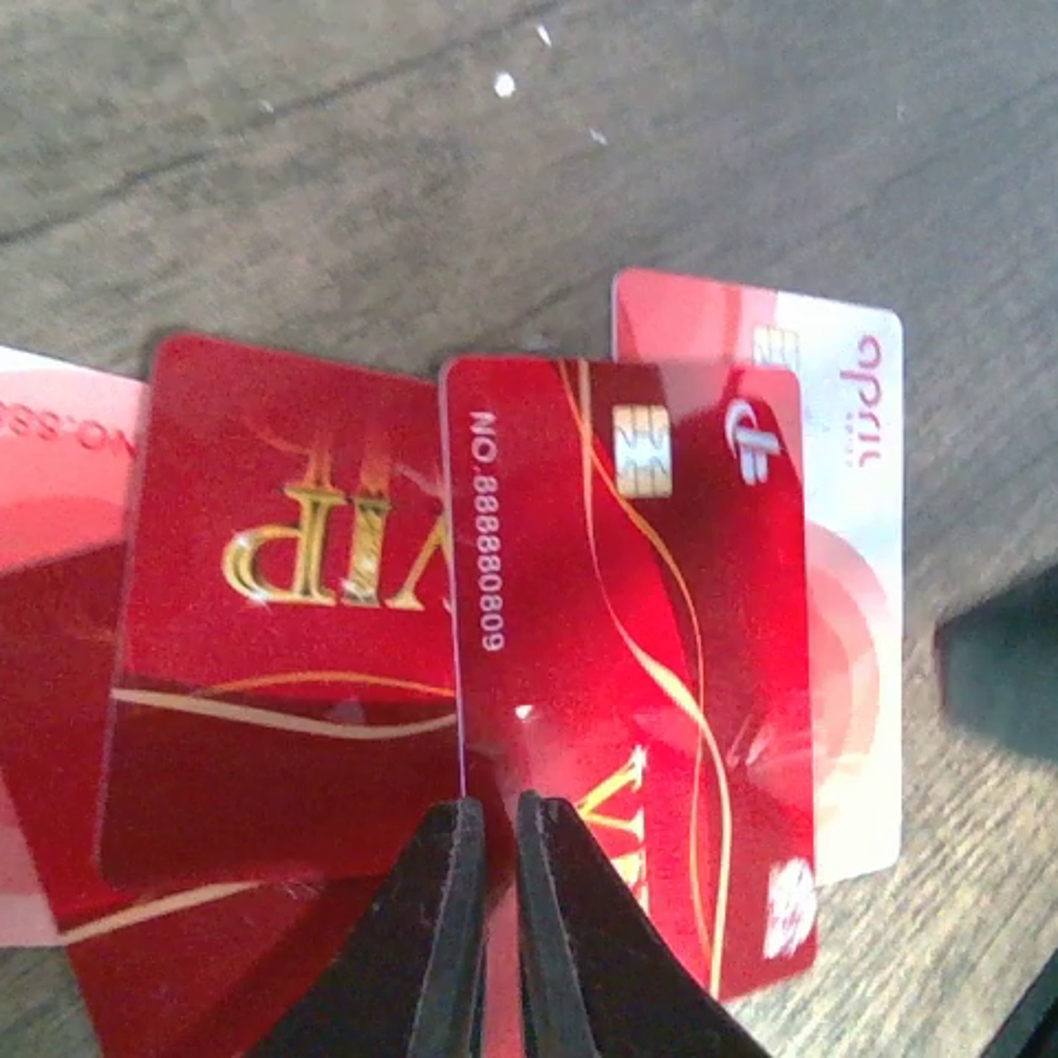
Seen from the camera, the red VIP card at column 283, row 739 lies at a depth of 8.9 centimeters.
Physically, the red VIP card at column 283, row 739 is about 5.4 centimeters in length.
The estimated width of the red VIP card at column 283, row 739 is 3.4 centimeters.
